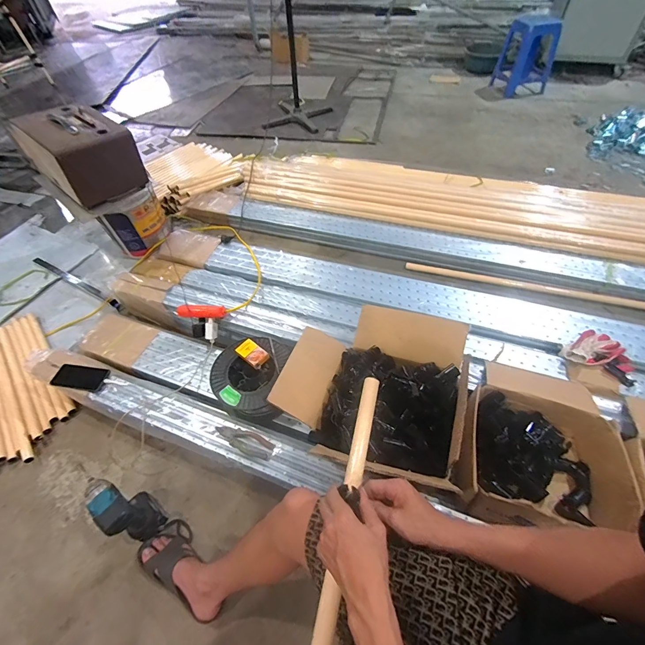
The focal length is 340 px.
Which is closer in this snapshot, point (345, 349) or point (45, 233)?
point (345, 349)

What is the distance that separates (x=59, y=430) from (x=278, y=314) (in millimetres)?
809

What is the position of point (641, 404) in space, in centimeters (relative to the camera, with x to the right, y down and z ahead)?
(79.9, 20.6, 84.0)

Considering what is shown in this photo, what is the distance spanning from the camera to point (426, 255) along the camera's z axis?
1.433 meters

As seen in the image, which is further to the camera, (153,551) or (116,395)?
(116,395)

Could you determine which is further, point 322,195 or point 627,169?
point 627,169

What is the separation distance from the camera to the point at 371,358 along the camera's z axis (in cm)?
92.6

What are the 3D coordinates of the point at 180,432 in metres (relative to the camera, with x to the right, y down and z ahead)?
(-0.386, 0.300, 0.914)

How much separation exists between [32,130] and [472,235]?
171.4 centimetres

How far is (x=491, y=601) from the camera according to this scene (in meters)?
0.413

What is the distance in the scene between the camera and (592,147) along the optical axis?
1951mm

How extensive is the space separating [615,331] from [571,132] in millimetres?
1676

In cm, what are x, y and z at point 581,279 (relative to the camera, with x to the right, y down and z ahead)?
(97.1, -16.2, 125.9)

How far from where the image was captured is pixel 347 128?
2.333 metres

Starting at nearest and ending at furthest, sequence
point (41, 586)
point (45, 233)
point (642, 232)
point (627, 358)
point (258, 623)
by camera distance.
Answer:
point (258, 623)
point (41, 586)
point (627, 358)
point (642, 232)
point (45, 233)

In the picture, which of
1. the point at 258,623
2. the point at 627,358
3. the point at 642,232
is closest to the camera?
the point at 258,623

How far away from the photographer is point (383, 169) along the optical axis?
1854 mm

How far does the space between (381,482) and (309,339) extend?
1.640 feet

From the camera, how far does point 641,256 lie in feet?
4.192

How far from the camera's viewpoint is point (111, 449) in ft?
3.450

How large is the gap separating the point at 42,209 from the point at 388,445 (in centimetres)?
234.8

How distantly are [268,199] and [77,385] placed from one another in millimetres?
1149

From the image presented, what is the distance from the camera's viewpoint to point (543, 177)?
1814 mm
